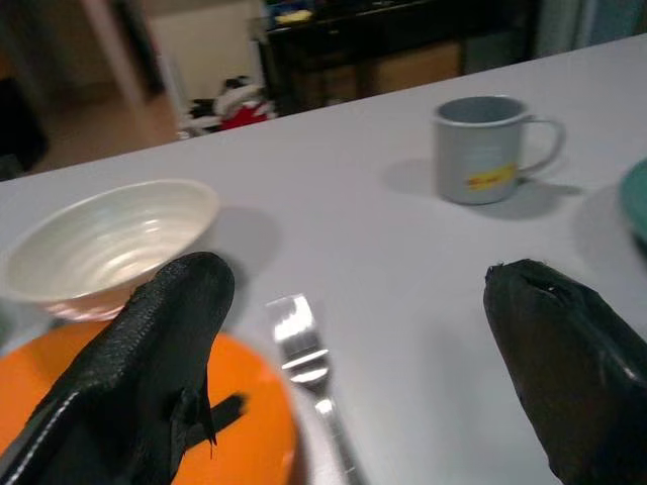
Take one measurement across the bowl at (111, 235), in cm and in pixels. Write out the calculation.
Physical size ≈ 14.6 cm
Edge pixels: (37, 304), (172, 180)
Size in the image = √((172 − 37)² + (304 − 180)²) = 183 px
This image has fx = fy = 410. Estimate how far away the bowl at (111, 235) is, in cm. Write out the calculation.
Depth = focal length × physical size ÷ size in the image = 410 × 14.6 ÷ 183 = 32.7 cm
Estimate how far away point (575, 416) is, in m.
0.070
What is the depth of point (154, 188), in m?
0.372
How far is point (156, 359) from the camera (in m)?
0.064
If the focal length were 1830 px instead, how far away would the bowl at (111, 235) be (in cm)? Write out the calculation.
Depth = focal length × physical size ÷ size in the image = 1830 × 14.6 ÷ 183 = 146.0 cm
